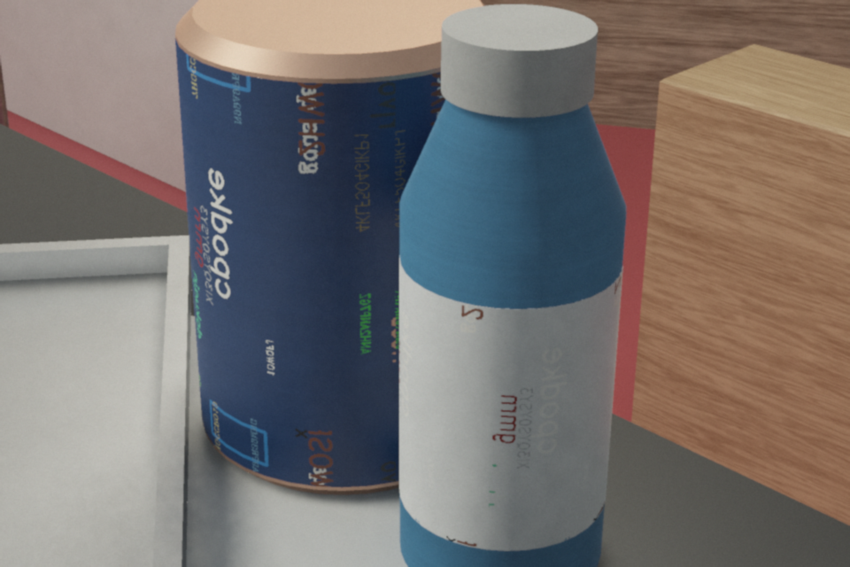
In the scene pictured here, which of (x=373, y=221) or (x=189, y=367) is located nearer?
(x=373, y=221)

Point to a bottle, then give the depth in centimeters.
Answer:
(509, 300), 28.7 centimeters

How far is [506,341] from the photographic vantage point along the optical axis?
0.29 metres

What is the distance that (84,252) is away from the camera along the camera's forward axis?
45.0cm

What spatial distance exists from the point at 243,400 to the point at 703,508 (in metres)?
0.11

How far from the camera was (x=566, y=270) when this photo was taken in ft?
0.94

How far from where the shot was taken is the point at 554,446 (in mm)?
304

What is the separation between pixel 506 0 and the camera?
9.650 ft

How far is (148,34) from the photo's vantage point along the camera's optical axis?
2.60 metres

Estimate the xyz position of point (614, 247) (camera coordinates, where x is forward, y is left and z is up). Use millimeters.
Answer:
(293, -37, 7)

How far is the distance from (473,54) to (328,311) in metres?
0.08

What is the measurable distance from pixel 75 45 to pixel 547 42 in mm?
2624

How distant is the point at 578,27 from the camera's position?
286 millimetres

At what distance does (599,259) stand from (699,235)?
149.3 centimetres

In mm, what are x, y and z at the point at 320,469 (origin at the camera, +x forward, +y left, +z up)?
(349, 25, -44)

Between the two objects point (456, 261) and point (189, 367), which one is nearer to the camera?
point (456, 261)

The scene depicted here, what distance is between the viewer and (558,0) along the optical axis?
291.7 centimetres

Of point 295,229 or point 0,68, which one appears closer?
point 295,229
